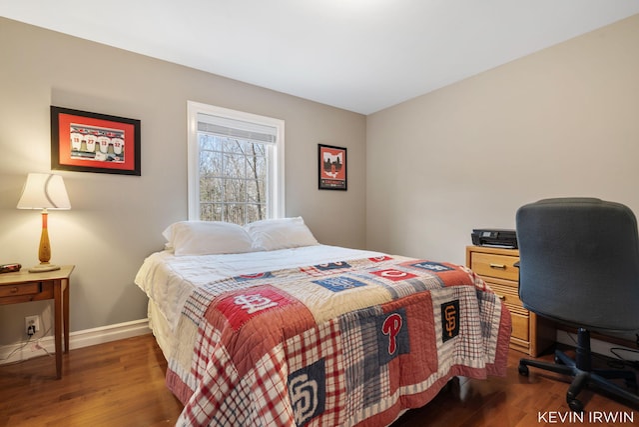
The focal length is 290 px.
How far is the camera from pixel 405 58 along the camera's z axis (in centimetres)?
259

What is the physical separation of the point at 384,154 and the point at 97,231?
126 inches

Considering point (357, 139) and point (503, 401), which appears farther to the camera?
point (357, 139)

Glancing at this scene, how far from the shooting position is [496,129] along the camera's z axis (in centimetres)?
273

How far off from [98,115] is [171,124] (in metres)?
0.53

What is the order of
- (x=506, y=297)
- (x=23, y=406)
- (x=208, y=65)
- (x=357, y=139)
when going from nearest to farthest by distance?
(x=23, y=406) → (x=506, y=297) → (x=208, y=65) → (x=357, y=139)

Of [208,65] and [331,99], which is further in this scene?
[331,99]

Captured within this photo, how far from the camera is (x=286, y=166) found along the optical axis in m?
3.33

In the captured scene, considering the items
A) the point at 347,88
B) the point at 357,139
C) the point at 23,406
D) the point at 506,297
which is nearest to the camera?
the point at 23,406

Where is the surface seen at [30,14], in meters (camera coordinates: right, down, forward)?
(-1.99, -1.37, 2.00)

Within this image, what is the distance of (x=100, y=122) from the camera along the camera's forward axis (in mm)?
2338

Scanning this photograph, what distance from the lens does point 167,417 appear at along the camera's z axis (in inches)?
57.8

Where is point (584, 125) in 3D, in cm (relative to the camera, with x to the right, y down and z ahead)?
(203, -67, 222)

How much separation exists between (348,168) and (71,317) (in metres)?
3.19

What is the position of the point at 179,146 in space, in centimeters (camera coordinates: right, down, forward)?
(-131, -62, 270)

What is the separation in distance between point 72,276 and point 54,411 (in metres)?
1.08

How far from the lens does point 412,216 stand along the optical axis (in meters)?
3.49

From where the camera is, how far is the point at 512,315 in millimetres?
2240

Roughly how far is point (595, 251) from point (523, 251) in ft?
1.12

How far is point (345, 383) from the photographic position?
3.62ft

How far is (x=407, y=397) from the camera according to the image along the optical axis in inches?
51.6

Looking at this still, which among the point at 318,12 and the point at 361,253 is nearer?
the point at 318,12

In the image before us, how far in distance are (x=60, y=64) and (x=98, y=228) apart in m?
1.27
